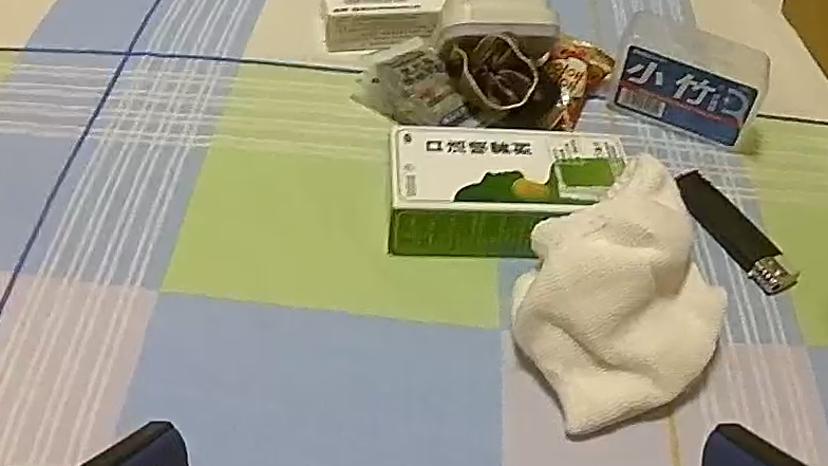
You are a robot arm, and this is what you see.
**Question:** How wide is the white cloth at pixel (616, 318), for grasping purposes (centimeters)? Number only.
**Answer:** 7.5

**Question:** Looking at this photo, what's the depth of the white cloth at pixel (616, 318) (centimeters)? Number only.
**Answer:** 29.4

